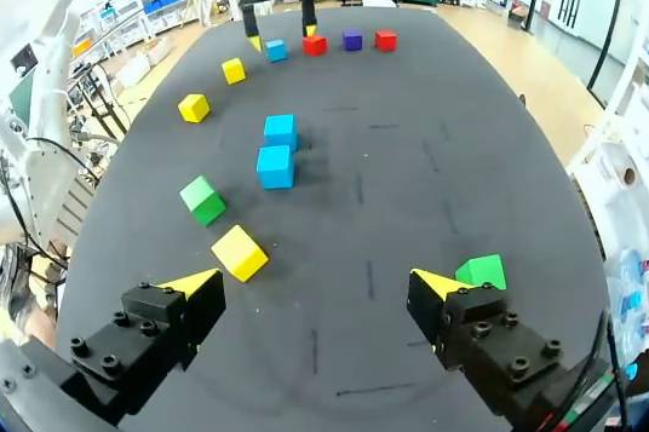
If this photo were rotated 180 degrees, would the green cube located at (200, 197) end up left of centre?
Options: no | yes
no
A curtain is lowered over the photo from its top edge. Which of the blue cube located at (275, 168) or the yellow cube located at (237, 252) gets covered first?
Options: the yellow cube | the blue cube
the blue cube
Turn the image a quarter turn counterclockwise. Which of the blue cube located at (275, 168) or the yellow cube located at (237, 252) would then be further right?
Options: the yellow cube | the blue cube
the yellow cube
